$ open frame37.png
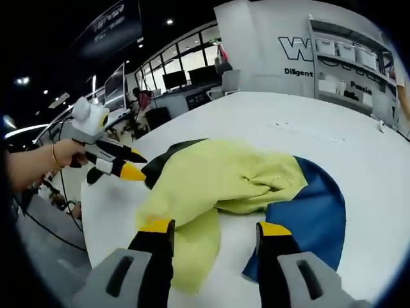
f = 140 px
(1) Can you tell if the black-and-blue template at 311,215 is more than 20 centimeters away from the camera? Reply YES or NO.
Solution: NO
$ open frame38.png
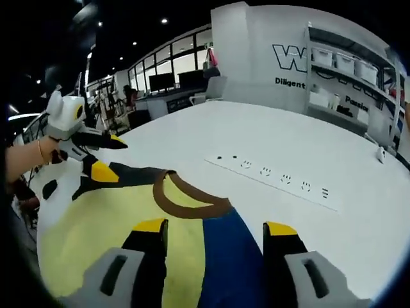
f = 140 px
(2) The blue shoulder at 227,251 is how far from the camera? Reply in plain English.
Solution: The estimated depth of the blue shoulder at 227,251 from the camera is 13 centimeters.
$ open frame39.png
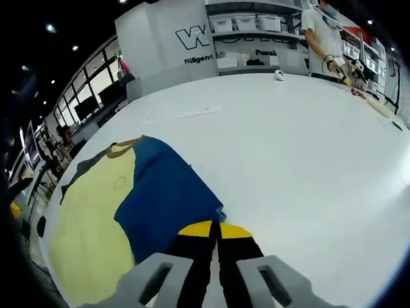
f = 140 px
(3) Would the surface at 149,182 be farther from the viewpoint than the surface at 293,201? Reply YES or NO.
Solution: YES
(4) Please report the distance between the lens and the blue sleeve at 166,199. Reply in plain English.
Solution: The blue sleeve at 166,199 appears at a camera distance of 15 centimeters.
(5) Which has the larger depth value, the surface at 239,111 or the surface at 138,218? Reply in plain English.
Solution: Of the surface at 239,111 and the surface at 138,218, the one with the larger depth is the surface at 239,111.
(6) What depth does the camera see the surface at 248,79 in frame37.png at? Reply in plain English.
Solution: The camera sees the surface at 248,79 in frame37.png at a depth of 211 centimeters.
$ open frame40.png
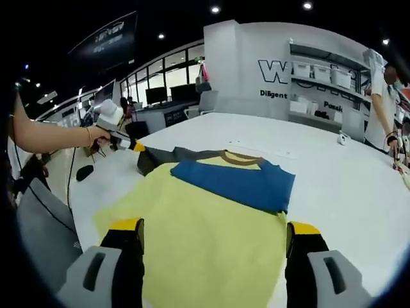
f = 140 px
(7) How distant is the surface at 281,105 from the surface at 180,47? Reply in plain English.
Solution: The estimated distance from the surface at 281,105 to the surface at 180,47 is 319 centimeters.
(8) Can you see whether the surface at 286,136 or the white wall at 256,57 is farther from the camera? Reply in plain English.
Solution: Between the white wall at 256,57 and the surface at 286,136, the one that lies farther from the camera is the white wall at 256,57.
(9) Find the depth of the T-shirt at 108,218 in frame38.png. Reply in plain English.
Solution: The distance between the camera and the T-shirt at 108,218 in frame38.png comes out to 16 centimeters.
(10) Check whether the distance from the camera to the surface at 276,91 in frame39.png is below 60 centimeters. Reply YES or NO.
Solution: YES
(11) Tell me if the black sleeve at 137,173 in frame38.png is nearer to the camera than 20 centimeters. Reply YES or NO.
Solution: NO
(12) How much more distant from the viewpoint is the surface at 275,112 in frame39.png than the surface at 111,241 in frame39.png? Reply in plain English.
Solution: Along the viewing axis, the surface at 275,112 in frame39.png lies beyond the surface at 111,241 in frame39.png by 16 centimeters.
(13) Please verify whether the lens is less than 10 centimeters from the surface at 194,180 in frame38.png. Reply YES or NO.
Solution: NO
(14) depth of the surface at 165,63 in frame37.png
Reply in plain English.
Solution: The range from the camera to the surface at 165,63 in frame37.png is 368 centimeters.
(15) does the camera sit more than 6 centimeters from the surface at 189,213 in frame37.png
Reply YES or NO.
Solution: YES
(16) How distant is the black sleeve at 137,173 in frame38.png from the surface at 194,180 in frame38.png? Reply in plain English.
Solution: The segment joining the surface at 194,180 in frame38.png and the black sleeve at 137,173 in frame38.png has a length of 13 centimeters.
